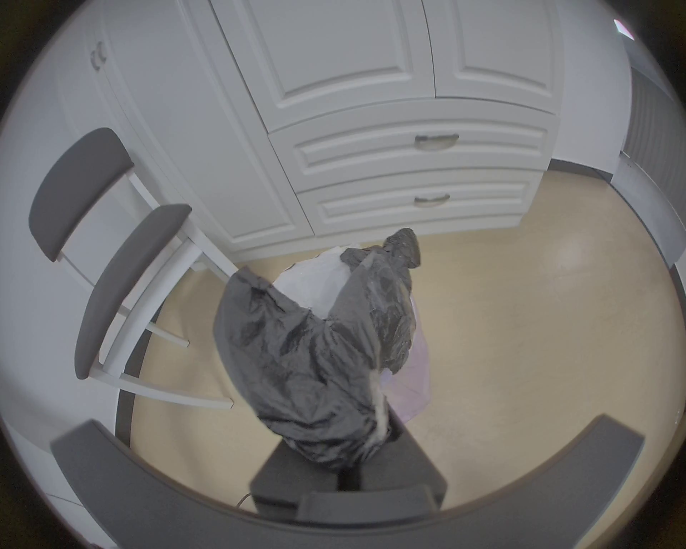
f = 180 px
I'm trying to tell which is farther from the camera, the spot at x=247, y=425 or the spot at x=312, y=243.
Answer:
The spot at x=312, y=243, it's more distant.
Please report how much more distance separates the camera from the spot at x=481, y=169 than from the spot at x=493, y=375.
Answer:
Looks like 6.2 centimetres.
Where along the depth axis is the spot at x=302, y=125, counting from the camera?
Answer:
I'd estimate 35.4 centimetres.
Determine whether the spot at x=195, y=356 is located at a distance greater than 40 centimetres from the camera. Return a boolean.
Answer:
true
